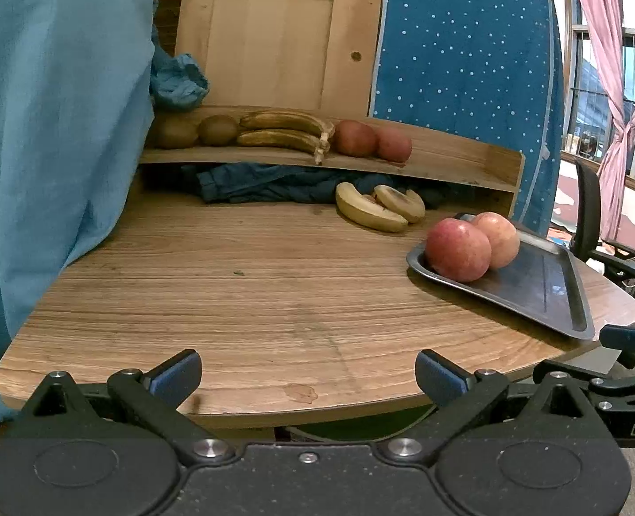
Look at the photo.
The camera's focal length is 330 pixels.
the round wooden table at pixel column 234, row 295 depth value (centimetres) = 24
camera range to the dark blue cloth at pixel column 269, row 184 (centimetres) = 45
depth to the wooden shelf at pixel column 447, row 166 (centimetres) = 57
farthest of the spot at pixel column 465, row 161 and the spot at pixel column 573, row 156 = spot at pixel column 573, row 156
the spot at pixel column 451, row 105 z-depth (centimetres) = 59
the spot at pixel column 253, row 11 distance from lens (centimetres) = 44
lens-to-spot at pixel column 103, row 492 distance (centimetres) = 4
